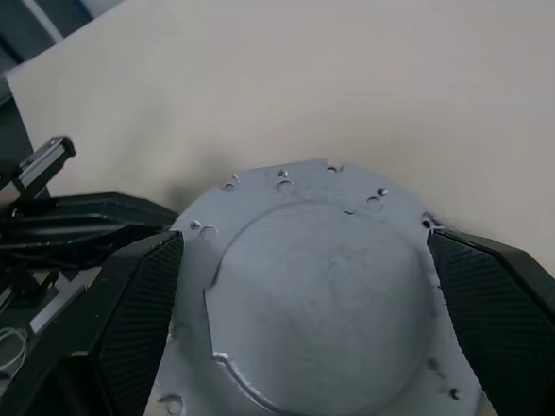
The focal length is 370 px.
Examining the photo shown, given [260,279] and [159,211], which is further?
[159,211]

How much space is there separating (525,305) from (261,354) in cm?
5.4

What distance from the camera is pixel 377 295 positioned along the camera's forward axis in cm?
9.2

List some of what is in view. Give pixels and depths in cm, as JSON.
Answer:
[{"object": "lid", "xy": [319, 296], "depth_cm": 9.2}]

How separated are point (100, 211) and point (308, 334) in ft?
0.320

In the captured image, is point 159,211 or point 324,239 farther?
point 159,211

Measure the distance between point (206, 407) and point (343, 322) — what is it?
36 mm

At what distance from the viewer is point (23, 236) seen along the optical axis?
142 mm

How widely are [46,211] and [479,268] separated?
0.505 feet

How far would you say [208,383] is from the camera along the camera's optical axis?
8.4 centimetres

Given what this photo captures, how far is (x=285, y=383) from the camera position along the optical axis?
0.084 meters

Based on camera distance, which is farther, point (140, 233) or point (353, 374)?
point (140, 233)

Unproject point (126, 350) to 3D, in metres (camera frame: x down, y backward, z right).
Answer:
(0.024, -0.063, -0.026)

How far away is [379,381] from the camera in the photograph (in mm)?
85

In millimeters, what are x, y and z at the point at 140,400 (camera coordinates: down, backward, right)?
(36, -68, -25)

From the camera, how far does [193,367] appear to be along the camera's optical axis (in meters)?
0.086

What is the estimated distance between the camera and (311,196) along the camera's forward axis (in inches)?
4.18

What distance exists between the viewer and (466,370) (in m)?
0.087
